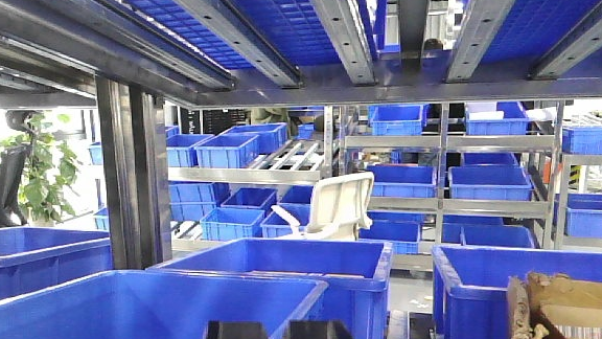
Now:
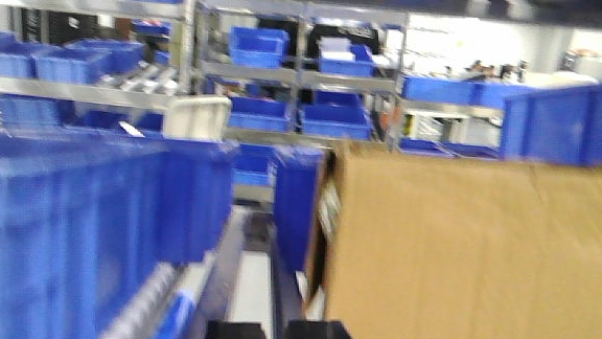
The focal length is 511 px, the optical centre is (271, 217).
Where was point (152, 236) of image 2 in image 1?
out of view
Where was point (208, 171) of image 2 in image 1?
[368, 299]
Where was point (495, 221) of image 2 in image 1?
out of view
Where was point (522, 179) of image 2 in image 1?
out of view
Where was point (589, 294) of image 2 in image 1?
out of view
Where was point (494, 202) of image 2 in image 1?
out of view
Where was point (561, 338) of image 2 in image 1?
out of view
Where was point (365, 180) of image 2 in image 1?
out of view
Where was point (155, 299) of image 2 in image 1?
out of view
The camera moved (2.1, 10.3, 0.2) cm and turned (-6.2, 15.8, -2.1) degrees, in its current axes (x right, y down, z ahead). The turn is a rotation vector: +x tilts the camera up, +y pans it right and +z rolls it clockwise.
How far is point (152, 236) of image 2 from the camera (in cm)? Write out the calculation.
In image 1: out of view, so can't triangulate
Depth: about 68.0 cm
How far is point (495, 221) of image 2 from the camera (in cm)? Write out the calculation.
In image 1: out of view, so can't triangulate
Depth: about 38.1 cm
